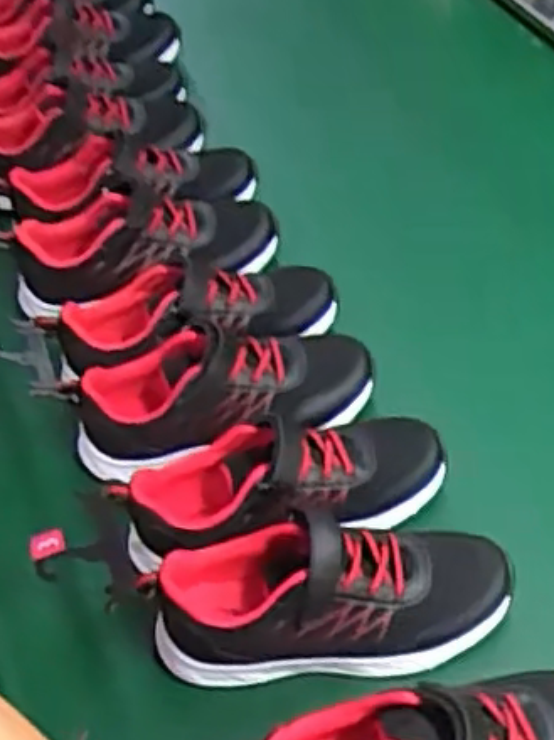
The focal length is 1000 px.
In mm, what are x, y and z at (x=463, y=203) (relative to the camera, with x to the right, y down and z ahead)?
(292, -257, 1606)

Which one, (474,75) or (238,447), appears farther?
(474,75)

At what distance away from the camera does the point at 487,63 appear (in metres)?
1.399

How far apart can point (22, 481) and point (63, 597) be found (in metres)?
0.130

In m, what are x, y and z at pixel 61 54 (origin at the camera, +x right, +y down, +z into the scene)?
(-0.223, -0.323, 1.094)

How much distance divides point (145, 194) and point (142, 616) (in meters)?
0.392

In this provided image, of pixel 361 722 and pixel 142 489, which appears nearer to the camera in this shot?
pixel 361 722

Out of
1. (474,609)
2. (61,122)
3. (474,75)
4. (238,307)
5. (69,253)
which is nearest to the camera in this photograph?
(474,609)

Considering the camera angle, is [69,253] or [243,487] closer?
[243,487]

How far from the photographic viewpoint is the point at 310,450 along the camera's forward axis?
0.723 metres

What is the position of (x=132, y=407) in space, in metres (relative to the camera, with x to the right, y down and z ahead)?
(-0.115, 0.030, 0.804)

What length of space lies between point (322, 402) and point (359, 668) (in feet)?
0.701

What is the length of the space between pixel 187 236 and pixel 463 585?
0.406 meters

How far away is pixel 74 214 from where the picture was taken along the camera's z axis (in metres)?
0.928

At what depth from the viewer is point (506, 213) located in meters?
1.510

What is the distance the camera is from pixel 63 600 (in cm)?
72.5

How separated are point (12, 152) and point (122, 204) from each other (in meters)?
0.200

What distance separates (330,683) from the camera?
0.660 metres

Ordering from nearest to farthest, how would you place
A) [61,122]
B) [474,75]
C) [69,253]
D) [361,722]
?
[361,722], [69,253], [61,122], [474,75]

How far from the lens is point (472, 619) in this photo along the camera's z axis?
0.643 metres

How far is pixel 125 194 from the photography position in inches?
35.64

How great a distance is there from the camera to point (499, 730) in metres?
0.558

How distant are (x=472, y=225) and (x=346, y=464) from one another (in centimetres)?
97.1
